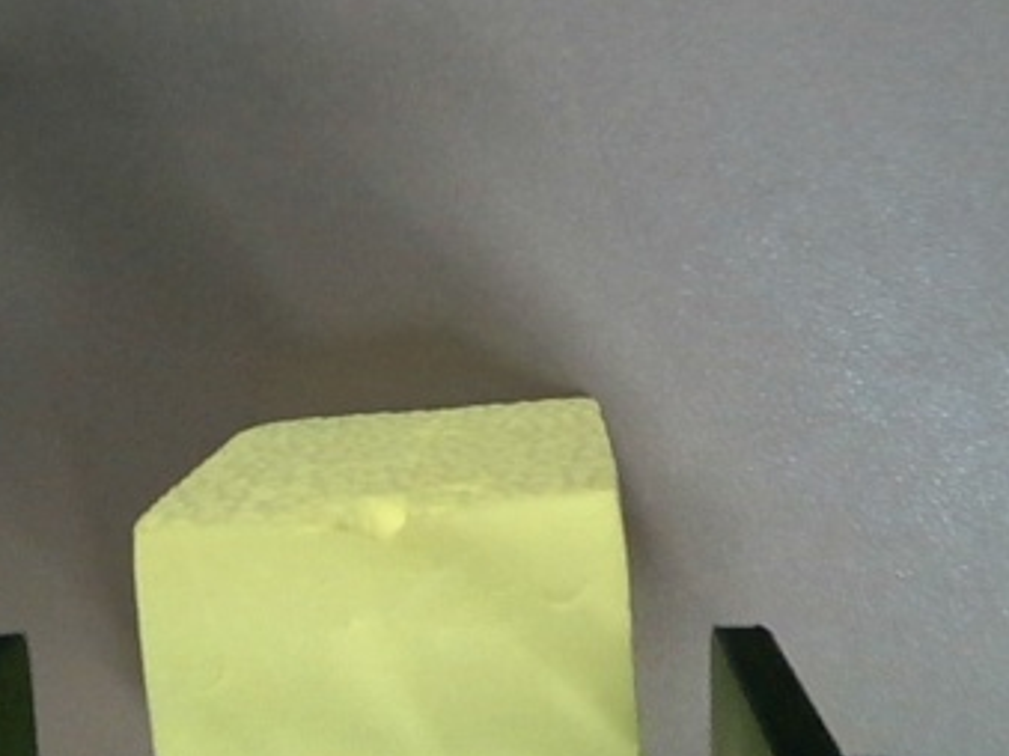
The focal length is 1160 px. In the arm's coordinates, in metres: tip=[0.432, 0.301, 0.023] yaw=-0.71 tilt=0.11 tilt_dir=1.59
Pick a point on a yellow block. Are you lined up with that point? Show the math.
Yellow block: at (388, 596)
Spot straight below the gripper: (374, 650)
Gap right in the image ≈ 0.006 m
Gap up in the image ≈ 0.019 m
Image right, in the arm's axes = (cos(yaw), sin(yaw)) = (cos(-0.71), sin(-0.71)) = (0.758, -0.652)
Image up, in the arm's axes = (-sin(yaw), cos(yaw)) = (0.652, 0.758)
Move = gap right × image right + gap up × image up = 0.006 × (0.758, -0.652) + 0.019 × (0.652, 0.758) = (0.017, 0.010) m
Goal = tip + move = (0.432, 0.301) + (0.017, 0.010) = (0.449, 0.311) m
Distance to move = √(0.017² + 0.010²) = 0.01972 m
Lined up (within 0.02 m)? 0.01972 < 0.02, so yes
